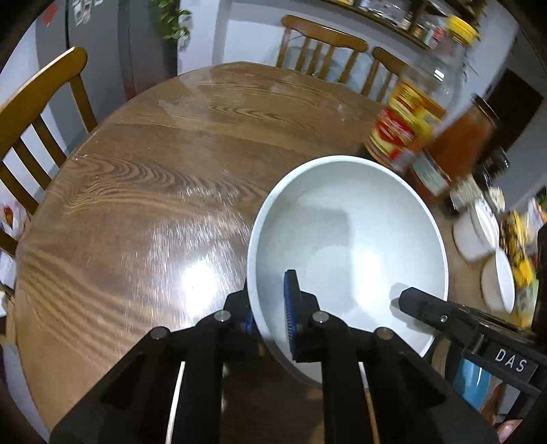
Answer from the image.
Has the large white bowl at x=352, y=236 got more than 0.28 m of space between it and the camera? Answer yes or no.
=> no
Has pixel x=316, y=351 got more than 0.051 m of space between it and the camera? Answer yes or no.
=> yes
Has the round wooden table at x=154, y=178 got more than 0.1 m of space between it and the camera? Answer yes or no.
=> yes
